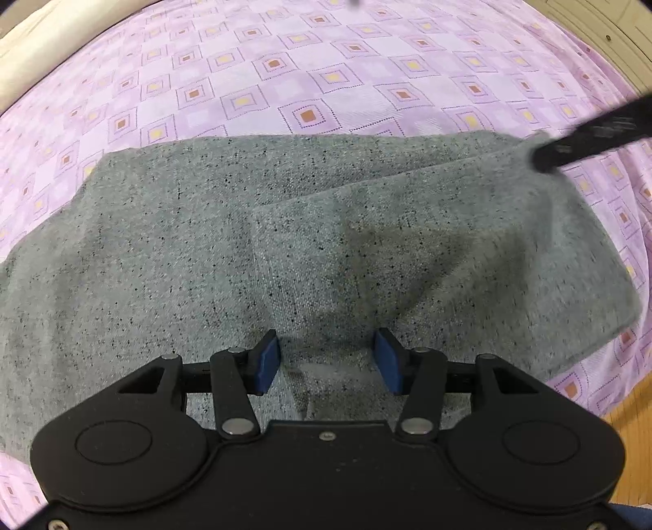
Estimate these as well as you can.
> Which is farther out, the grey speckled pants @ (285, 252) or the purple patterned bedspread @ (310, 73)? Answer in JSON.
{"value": "purple patterned bedspread"}
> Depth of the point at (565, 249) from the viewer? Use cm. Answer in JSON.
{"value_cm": 15.3}
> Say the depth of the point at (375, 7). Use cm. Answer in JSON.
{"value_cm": 29.6}
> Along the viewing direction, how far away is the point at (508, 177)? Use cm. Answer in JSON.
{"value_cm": 16.7}
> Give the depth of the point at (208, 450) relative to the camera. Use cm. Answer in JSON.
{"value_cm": 5.0}
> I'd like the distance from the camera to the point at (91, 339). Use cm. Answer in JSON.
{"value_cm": 13.3}
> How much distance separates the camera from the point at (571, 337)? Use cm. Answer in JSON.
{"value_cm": 13.5}
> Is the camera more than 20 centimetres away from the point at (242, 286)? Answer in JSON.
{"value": false}
